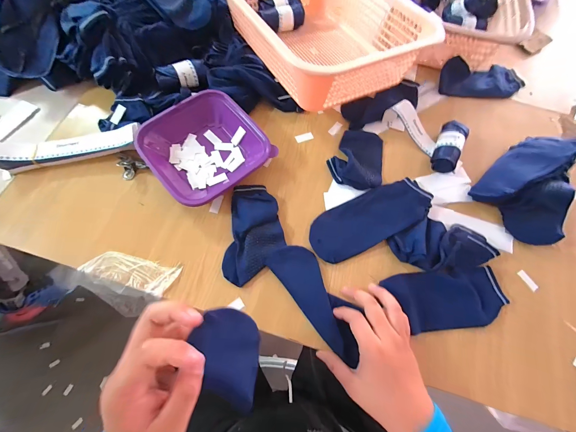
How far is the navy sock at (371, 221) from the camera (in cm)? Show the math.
Opposite edges: (312, 249), (430, 193)
True span ≈ 22.0 cm
Span in the image = √((430 − 312)² + (249 − 193)²) = 131 px
Focal length ≈ 260 px
Depth = focal length × true span ÷ span in the image = 260 × 22.0 ÷ 131 = 43.7 cm
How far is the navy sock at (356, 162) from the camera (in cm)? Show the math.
Opposite edges: (358, 130), (358, 190)
True span ≈ 11.1 cm
Span in the image = 190 − 130 = 60 px
Depth = focal length × true span ÷ span in the image = 260 × 11.1 ÷ 60 = 48.1 cm
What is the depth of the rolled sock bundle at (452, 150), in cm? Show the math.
Opposite edges: (458, 122), (438, 172)
True span ≈ 10.4 cm
Span in the image = √((458 − 438)² + (172 − 122)²) = 54 px
Depth = focal length × true span ÷ span in the image = 260 × 10.4 ÷ 54 = 50.1 cm
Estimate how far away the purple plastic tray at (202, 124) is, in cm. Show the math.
Opposite edges: (156, 177), (247, 114)
True span ≈ 19.8 cm
Span in the image = √((247 − 156)² + (177 − 114)²) = 111 px
Depth = focal length × true span ÷ span in the image = 260 × 19.8 ÷ 111 = 46.4 cm
